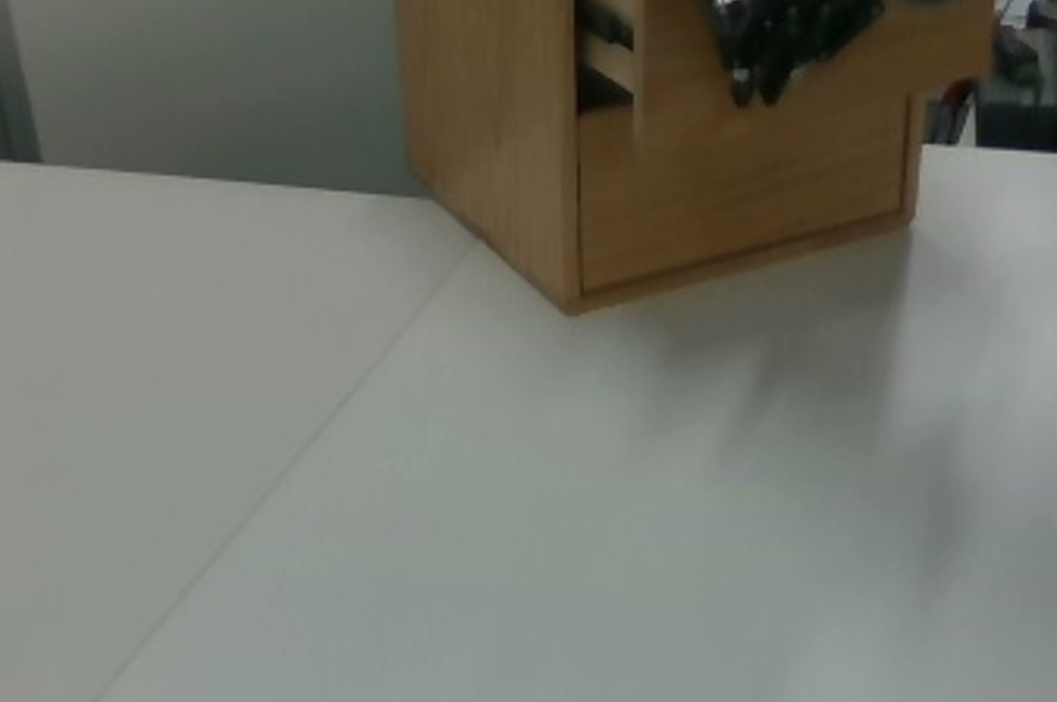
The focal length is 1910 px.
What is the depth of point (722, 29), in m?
1.313
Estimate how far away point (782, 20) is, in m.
1.311
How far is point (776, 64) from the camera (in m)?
1.384
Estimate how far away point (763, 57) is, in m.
1.352
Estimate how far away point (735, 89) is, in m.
1.383
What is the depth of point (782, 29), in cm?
132.3
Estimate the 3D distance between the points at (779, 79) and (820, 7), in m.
0.077
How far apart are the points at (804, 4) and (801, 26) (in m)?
0.022
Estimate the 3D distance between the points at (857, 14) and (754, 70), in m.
0.080
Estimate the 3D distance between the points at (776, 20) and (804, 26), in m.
0.030
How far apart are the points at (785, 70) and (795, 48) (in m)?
0.021
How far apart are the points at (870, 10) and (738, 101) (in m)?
0.112
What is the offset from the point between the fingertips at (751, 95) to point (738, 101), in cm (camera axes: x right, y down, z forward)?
-1.1, 0.8, -1.1
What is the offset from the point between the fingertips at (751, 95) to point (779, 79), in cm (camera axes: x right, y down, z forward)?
1.7, -0.5, -2.3
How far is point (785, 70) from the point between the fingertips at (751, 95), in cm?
3.9
